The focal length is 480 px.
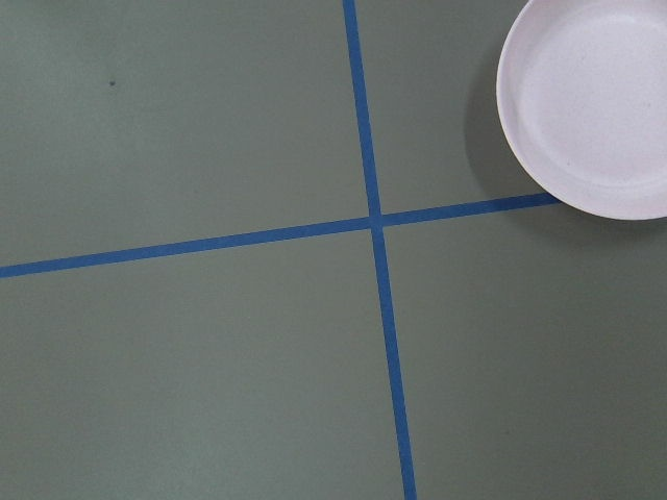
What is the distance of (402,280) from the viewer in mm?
400

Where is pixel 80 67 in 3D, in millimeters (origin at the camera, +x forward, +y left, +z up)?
(434, 227, 167)

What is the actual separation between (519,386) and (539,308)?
65mm

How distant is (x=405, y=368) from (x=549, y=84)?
0.254 m

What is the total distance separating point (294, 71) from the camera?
1.349 feet

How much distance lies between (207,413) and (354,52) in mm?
333

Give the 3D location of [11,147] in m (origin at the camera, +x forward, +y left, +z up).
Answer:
(0.442, 0.295, 0.096)

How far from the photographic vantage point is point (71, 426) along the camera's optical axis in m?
0.437

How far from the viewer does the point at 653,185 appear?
1.207 feet

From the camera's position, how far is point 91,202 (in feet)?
1.421

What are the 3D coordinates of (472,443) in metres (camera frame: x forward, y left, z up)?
(0.395, -0.113, -0.156)

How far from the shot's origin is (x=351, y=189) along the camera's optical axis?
15.96 inches

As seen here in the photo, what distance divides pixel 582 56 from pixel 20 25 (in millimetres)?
489

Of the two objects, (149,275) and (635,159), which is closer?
(635,159)

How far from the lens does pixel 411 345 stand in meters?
0.400

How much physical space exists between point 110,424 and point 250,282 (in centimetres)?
18.2

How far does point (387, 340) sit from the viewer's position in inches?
15.84

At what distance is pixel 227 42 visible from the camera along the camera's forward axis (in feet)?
1.371

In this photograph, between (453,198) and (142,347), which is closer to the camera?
(453,198)

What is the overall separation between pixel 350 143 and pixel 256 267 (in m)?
0.132

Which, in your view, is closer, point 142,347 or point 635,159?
point 635,159
